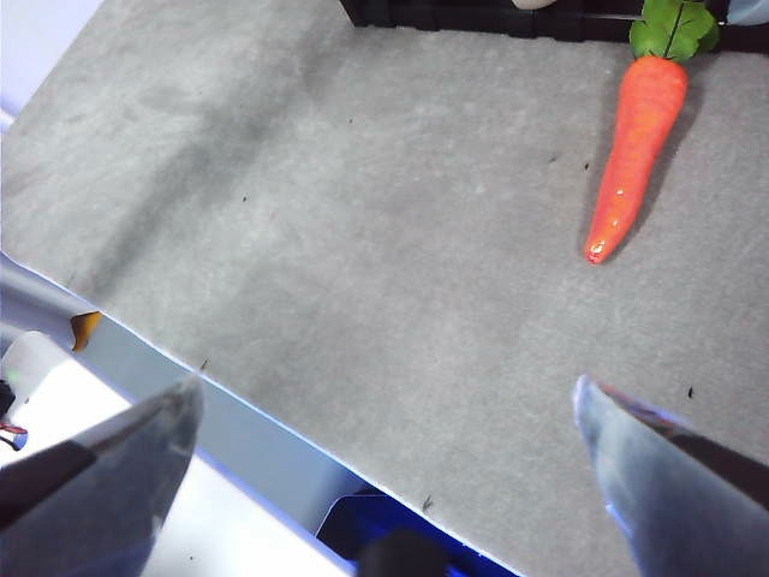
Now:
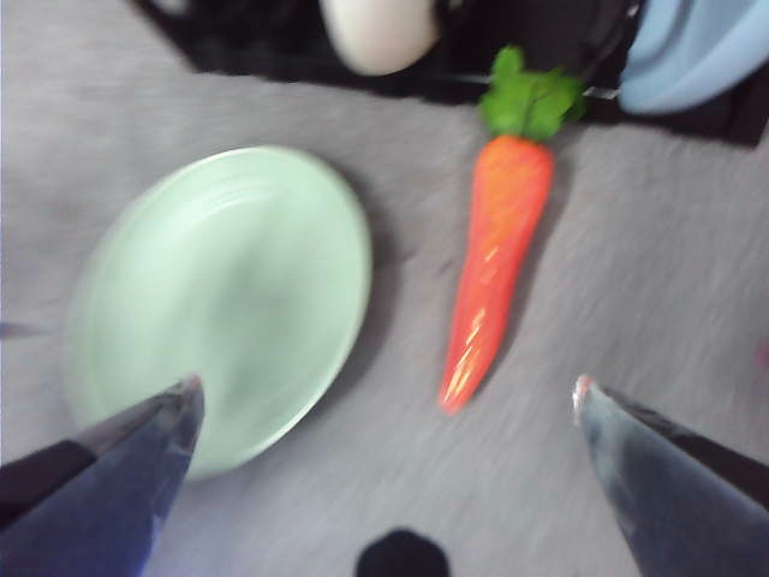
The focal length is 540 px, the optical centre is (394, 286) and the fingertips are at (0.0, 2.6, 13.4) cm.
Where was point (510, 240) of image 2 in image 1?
[650, 135]
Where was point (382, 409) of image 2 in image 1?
[531, 268]
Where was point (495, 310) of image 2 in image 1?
[634, 191]
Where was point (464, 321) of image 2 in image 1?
[607, 198]
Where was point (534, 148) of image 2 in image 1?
[673, 65]
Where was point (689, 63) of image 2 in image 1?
out of view
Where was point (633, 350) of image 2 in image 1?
[749, 226]
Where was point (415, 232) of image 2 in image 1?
[561, 140]
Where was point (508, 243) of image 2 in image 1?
[649, 137]
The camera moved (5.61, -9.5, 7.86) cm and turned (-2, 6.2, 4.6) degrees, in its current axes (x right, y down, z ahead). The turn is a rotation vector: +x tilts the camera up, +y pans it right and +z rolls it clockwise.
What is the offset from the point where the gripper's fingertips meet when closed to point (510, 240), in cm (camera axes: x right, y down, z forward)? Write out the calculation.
In image 1: (650, 135)
Lens distortion: small
With the camera's turn undone = (650, 135) rotated by (2, -6.2, -4.6) degrees = (571, 104)
Disparity in y = 104 − 240 = -136 px
Pixels from centre = 104 − 286 = -182 px
Depth = (focal length × move down − pixels from centre × move ahead) ÷ disparity = (540 × (-9.5) − (-182) × 7.86) ÷ (-136) = (-5130 − (-1430.52)) ÷ (-136) = -3699.48 ÷ (-136) = 27.2 cm
Right of the camera = (x − centre x) × depth ÷ focal length = (510 − 394) × 27.2 ÷ 540 = 5.8 cm
Down from the camera = (y − centre y) × depth ÷ focal length = (240 − 286) × 27.2 ÷ 540 = -2.3 cm
Offset = (right, down, depth) − fingertips = (5.8, -2.3, 27.2) − (0.0, 2.6, 13.4) = (5.8, -4.9, 13.8) cm
If I closed now, would that point be between the fingertips? no
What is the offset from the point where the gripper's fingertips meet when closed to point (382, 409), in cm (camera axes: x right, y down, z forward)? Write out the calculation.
In image 1: (531, 268)
Lens distortion: small
With the camera's turn undone = (531, 268) rotated by (2, -6.2, -4.6) degrees = (468, 241)
Disparity in y = 241 − 409 = -168 px
Pixels from centre = 241 − 286 = -45 px
Depth = (focal length × move down − pixels from centre × move ahead) ÷ disparity = (540 × (-9.5) − (-45) × 7.86) ÷ (-168) = (-5130 − (-353.7)) ÷ (-168) = -4776.3 ÷ (-168) = 28.4 cm
Right of the camera = (x − centre x) × depth ÷ focal length = (382 − 394) × 28.4 ÷ 540 = -0.6 cm
Down from the camera = (y − centre y) × depth ÷ focal length = (409 − 286) × 28.4 ÷ 540 = 6.5 cm
Offset = (right, down, depth) − fingertips = (-0.6, 6.5, 28.4) − (0.0, 2.6, 13.4) = (-0.6, 3.9, 15.0) cm
If I closed now, would that point be between the fingertips? no
